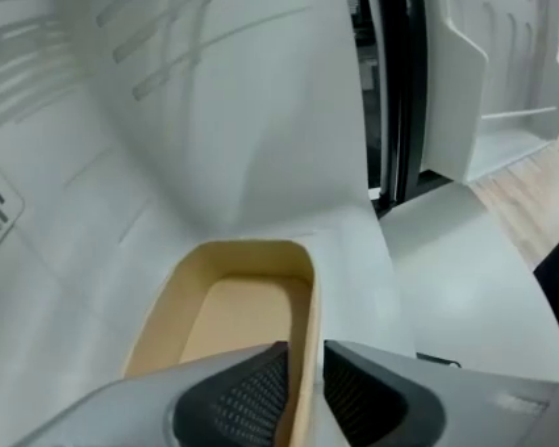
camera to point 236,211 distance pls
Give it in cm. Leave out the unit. 23.9
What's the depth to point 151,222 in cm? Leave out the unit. 19.8
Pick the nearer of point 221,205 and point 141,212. point 141,212
